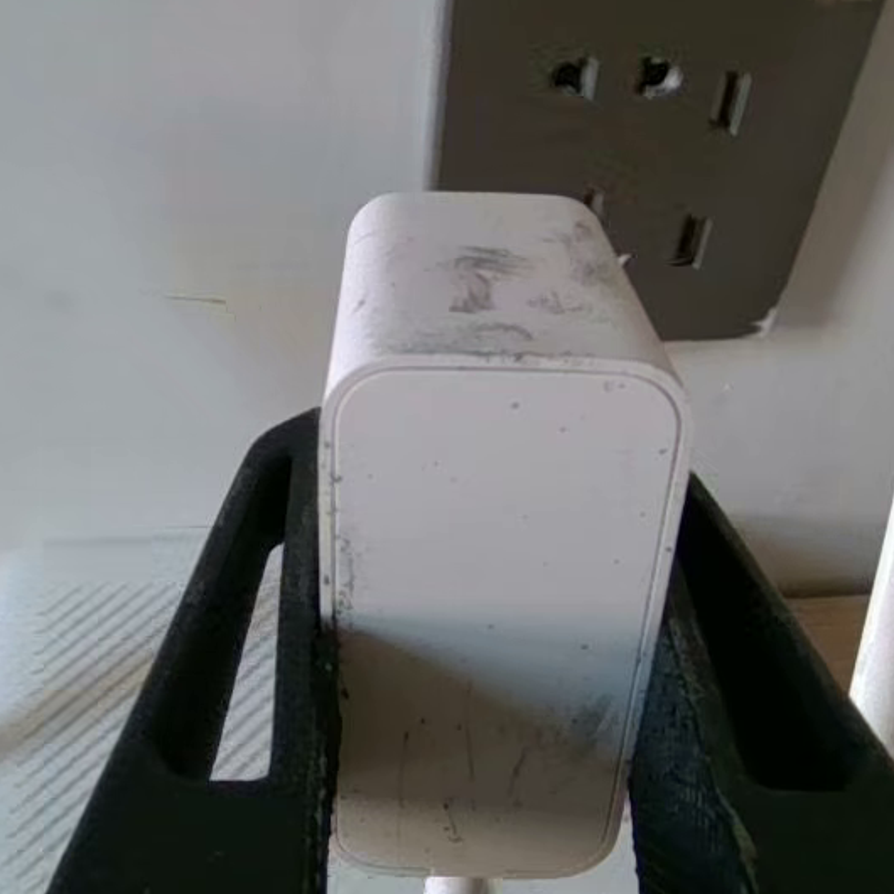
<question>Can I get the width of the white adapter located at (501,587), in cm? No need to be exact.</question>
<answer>roughly 3 cm</answer>
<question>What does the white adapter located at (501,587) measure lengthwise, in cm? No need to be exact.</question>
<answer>I'd say 7 cm.</answer>
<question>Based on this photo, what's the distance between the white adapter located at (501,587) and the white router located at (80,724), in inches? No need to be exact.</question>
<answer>Approximately 8 in.</answer>
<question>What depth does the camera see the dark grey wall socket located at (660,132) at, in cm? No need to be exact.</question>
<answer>Depth: 24 cm.</answer>
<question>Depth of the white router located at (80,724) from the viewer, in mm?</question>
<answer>277 mm.</answer>
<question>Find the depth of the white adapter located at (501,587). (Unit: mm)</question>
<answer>Approximately 95 mm.</answer>
